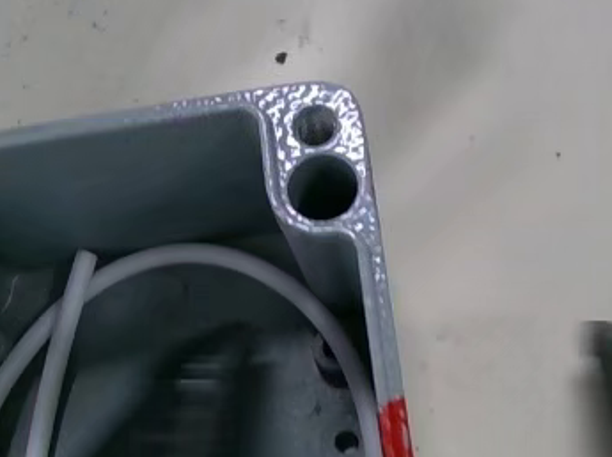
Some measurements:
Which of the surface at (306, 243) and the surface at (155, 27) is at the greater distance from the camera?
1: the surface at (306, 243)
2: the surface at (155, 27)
2
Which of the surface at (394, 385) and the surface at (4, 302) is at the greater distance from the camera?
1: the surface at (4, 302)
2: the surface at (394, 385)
1
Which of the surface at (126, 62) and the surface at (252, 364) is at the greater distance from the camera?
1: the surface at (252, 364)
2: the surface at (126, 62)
2
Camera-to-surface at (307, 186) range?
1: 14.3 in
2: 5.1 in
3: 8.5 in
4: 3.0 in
4
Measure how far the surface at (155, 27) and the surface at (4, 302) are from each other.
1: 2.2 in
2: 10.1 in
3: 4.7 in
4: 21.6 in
1
